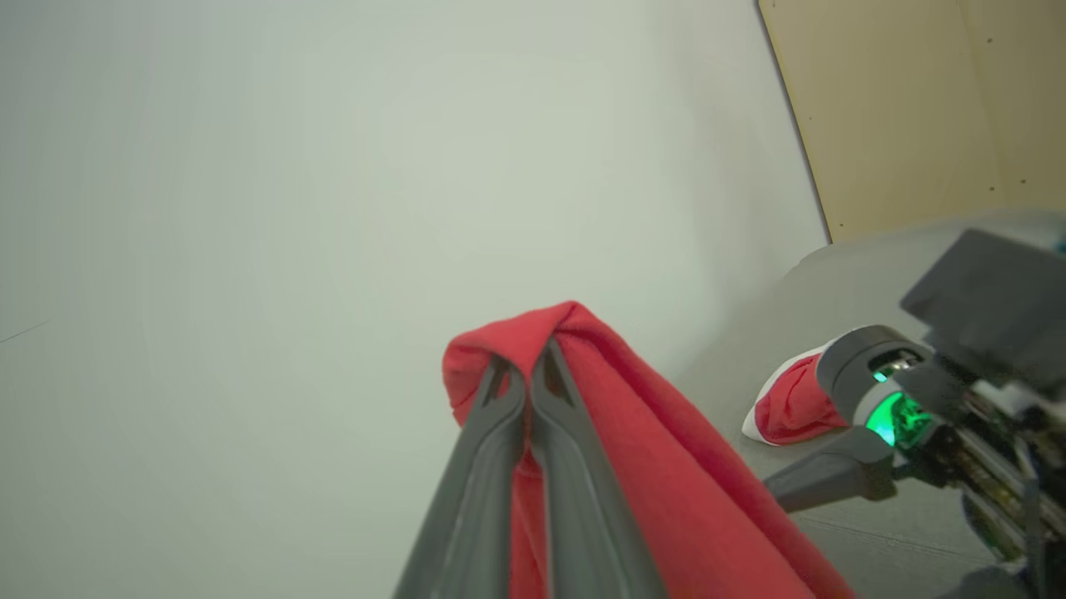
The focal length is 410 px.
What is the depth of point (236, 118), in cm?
62.3
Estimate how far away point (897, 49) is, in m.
1.017
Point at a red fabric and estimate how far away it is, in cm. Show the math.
Location: (797, 414)
Endpoints: (782, 375), (808, 438)
Span in the image = √((808 - 782)² + (438 - 375)²) = 68 px
True span ≈ 7.8 cm
Depth = focal length · true span / span in the image = 410 · 7.8 / 68 = 47.0 cm
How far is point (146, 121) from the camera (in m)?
0.559
